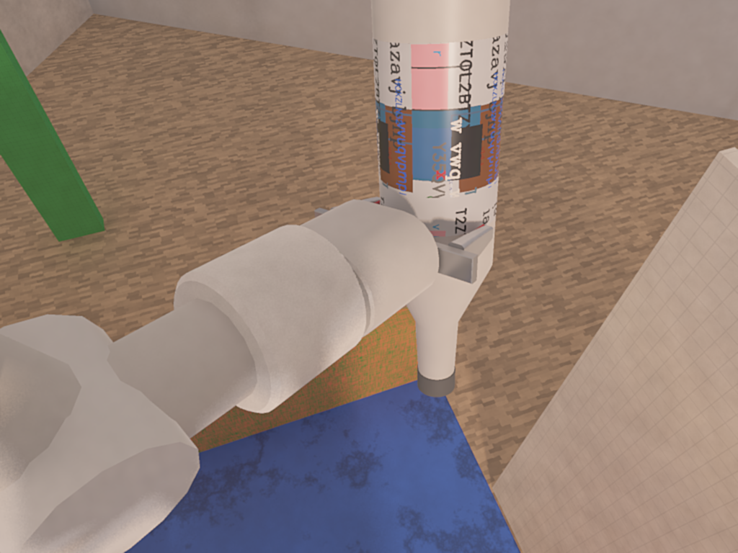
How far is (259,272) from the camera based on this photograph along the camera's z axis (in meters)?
0.243

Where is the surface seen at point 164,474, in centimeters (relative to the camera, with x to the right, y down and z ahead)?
(-7.4, 7.2, 20.2)

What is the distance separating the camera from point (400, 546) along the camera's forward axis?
1.952ft

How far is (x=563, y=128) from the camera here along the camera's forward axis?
2468mm

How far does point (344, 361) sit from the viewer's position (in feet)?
1.971

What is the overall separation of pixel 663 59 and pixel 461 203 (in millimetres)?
2552

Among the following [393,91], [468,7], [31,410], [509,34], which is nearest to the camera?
[31,410]

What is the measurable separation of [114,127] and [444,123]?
2.473m

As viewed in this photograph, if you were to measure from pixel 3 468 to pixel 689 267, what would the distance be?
2.267 ft

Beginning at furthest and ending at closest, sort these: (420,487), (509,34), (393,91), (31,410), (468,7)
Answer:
(509,34)
(420,487)
(393,91)
(468,7)
(31,410)

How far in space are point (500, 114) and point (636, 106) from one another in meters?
2.615

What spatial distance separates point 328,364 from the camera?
270 millimetres

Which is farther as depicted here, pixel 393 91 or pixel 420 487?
pixel 420 487

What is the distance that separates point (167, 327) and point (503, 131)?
241.3 centimetres

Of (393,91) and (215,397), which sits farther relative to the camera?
(393,91)

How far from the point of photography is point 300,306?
0.799 feet

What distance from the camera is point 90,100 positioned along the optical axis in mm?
2530

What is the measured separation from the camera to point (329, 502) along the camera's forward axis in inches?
24.41

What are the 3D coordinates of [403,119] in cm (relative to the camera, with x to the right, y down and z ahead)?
(2.0, -8.8, 31.1)

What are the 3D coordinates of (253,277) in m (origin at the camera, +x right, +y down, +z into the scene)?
(-0.050, 0.000, 0.240)

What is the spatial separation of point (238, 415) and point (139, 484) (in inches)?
17.00

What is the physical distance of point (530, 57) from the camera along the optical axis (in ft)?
8.330
